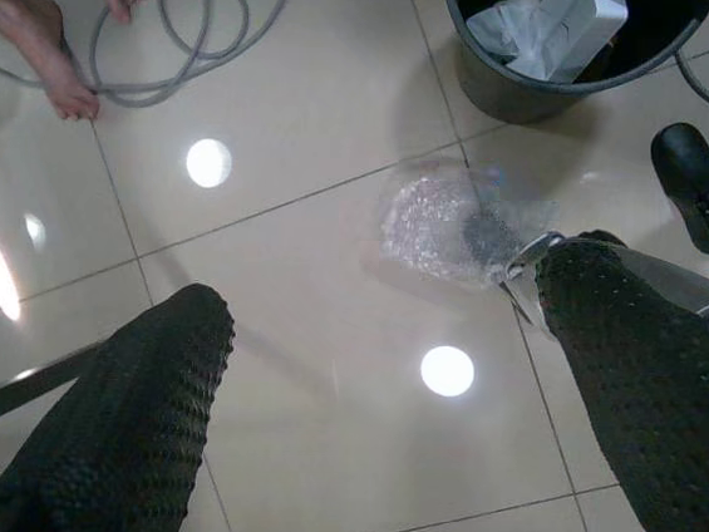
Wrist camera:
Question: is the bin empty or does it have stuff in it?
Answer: It has some white and clear items in it.

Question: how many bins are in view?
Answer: Just one.

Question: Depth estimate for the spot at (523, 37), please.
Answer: 59.2 cm

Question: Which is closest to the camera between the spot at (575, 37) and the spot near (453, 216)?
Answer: the spot at (575, 37)

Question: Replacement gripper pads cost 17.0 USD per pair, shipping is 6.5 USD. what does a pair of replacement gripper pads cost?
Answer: A pair of replacement gripper pads costs 17.0 USD.

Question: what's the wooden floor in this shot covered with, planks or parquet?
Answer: Neither, the floor is shiny pale tile.

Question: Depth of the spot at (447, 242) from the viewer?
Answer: 73.8 cm

